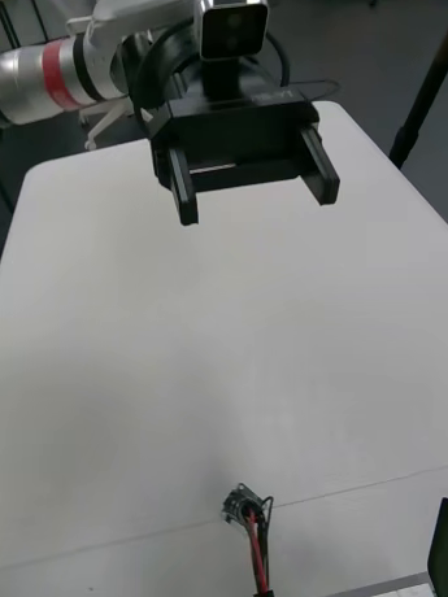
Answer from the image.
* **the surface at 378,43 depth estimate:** 3249 millimetres
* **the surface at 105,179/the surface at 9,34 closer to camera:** the surface at 105,179
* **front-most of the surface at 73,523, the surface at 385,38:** the surface at 73,523
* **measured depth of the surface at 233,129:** 340 millimetres
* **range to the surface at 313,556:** 466 millimetres
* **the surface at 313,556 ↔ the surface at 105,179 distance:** 830 millimetres
